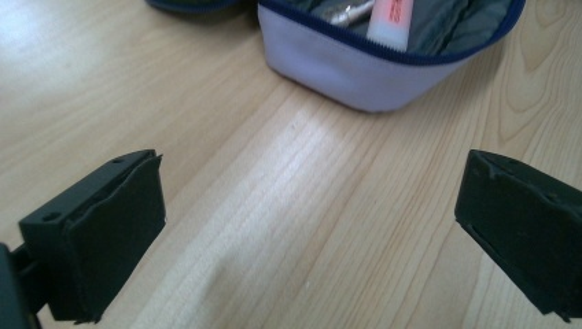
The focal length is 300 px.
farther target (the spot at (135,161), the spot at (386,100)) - The spot at (386,100).
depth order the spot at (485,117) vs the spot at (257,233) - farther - The spot at (485,117).
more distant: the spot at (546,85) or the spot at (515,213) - The spot at (546,85).
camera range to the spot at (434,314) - 5 in.
